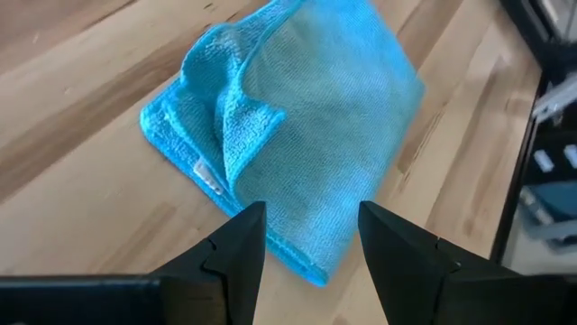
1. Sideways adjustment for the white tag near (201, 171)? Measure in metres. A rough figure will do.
Compared with the fingertips, the white tag near (201, 171) sits off to the side by 0.06 m left.
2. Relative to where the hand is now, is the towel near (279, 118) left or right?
Aligning the TCP with the towel near (279, 118) requires a shift to the left.
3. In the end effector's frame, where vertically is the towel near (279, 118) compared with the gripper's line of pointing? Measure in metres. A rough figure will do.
To bring the jaws onto the towel near (279, 118) vertically in the wrist view, the gripper should travel 0.03 m up.
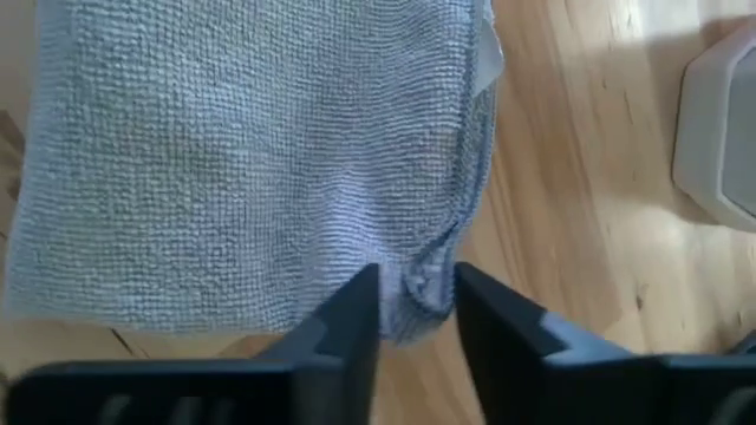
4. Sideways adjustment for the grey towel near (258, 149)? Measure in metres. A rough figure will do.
Compared with the fingertips, the grey towel sits off to the side by 0.05 m left.
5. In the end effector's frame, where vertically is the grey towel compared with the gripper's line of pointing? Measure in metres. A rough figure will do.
To bring the jaws onto the grey towel vertically in the wrist view, the gripper should travel 0.03 m up.
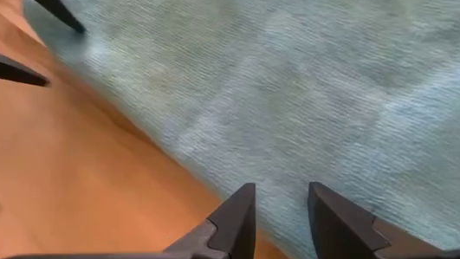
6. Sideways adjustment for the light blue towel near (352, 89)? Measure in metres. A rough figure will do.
Compared with the fingertips, the light blue towel sits off to the side by 0.03 m right.
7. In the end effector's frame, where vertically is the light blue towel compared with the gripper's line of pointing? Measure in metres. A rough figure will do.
To bring the jaws onto the light blue towel vertically in the wrist view, the gripper should travel 0.04 m up.
